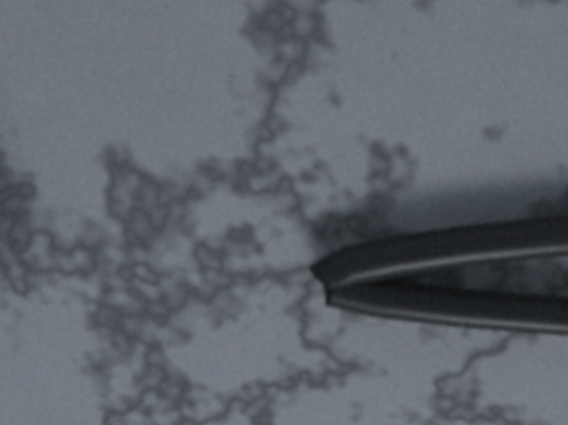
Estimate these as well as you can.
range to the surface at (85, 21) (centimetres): 12
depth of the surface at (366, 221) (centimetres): 12
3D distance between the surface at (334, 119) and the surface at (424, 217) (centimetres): 2
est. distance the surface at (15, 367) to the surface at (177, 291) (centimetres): 3
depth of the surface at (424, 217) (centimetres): 12
